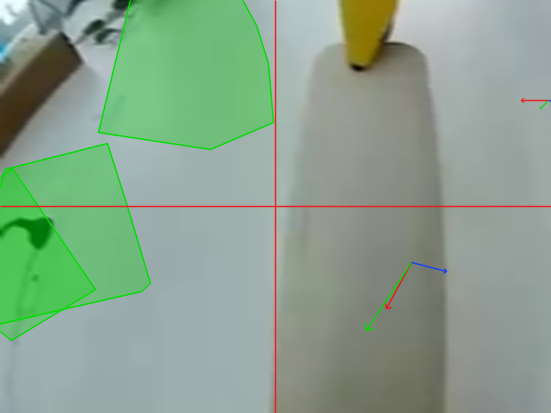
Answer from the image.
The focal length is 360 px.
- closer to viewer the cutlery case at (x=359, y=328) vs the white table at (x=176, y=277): cutlery case
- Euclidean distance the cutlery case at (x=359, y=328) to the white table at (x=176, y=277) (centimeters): 18.5
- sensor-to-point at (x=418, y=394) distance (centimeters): 8.4
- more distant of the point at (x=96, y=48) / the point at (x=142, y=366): point at (x=96, y=48)
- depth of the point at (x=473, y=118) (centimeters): 23.8
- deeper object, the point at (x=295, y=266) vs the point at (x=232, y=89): point at (x=232, y=89)
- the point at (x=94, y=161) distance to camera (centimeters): 38.7
